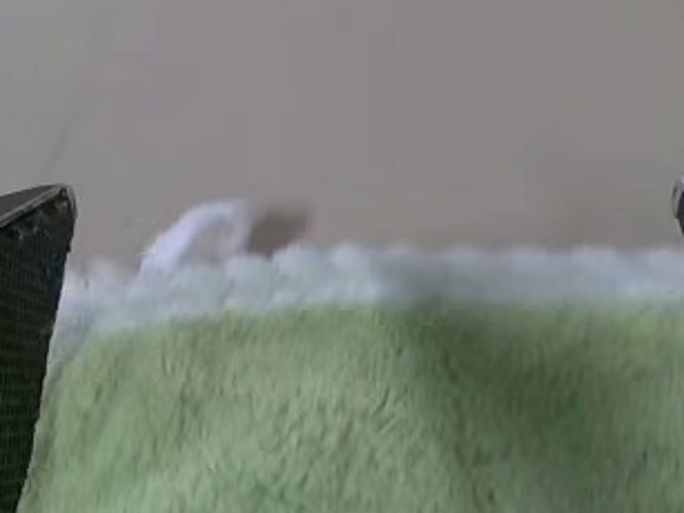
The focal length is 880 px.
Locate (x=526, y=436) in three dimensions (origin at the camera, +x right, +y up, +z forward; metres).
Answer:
(0.027, -0.026, 0.137)

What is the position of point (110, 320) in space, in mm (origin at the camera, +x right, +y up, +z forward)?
(-45, -12, 170)

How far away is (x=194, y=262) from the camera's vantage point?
0.17m

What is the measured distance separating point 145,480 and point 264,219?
56mm

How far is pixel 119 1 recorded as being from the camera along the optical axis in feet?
0.80

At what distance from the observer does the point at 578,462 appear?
0.13 meters

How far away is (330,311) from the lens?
0.16m

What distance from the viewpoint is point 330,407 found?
0.15m

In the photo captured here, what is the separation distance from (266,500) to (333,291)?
0.04 metres

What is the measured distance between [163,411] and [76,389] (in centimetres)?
2.0

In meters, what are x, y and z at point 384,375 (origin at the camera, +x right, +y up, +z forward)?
(0.007, -0.019, 0.149)

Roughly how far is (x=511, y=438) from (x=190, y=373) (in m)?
0.06

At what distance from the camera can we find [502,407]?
140 millimetres

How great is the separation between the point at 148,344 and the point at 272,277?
0.03 m

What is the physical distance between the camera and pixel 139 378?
0.529ft

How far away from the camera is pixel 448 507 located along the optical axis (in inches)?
5.34

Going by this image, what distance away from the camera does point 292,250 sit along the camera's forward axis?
0.564ft

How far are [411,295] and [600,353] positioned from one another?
1.31 inches
